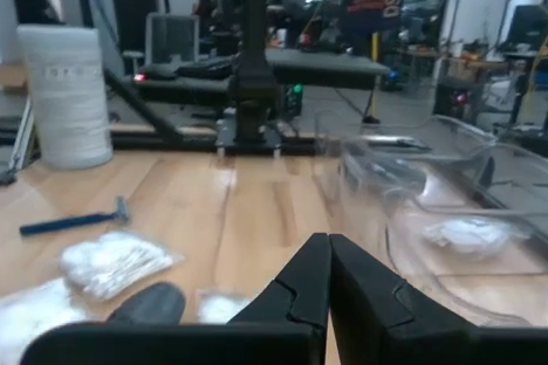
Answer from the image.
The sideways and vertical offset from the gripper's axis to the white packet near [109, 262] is 7 inches to the left and 6 inches down.
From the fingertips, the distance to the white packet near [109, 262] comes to 12 inches.
